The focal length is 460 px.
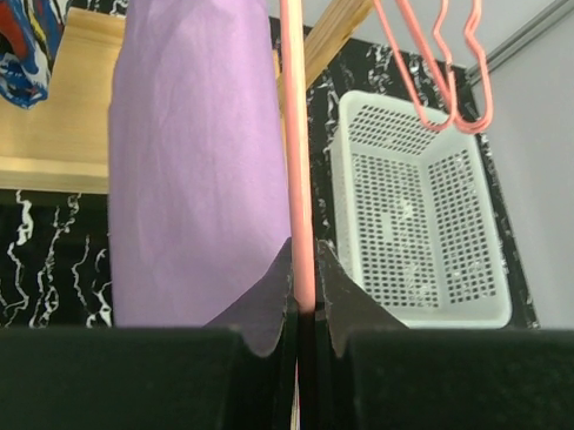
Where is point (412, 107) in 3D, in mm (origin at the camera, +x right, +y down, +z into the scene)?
(199, -171, 710)

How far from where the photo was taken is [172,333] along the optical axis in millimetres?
35

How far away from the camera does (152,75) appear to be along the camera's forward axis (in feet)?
0.650

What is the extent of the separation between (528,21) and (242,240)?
0.942 m

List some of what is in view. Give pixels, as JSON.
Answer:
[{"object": "pink wire hanger", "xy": [292, 84]}]

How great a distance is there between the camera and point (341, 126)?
64.1 centimetres

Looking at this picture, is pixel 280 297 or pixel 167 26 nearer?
pixel 280 297

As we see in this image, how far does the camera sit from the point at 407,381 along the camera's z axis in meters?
0.032

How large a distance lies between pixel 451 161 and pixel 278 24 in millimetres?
388

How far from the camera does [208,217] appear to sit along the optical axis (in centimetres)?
17.2

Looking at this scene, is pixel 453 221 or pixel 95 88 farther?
pixel 453 221

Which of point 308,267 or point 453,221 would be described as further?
point 453,221

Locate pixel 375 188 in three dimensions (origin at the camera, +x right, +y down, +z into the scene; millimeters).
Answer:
(148, -45, 757)

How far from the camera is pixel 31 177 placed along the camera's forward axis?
0.521 m

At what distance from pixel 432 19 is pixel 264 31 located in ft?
2.502

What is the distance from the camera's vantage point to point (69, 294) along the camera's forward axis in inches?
20.88

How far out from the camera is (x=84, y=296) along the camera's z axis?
0.535 m

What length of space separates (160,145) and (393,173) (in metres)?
0.643
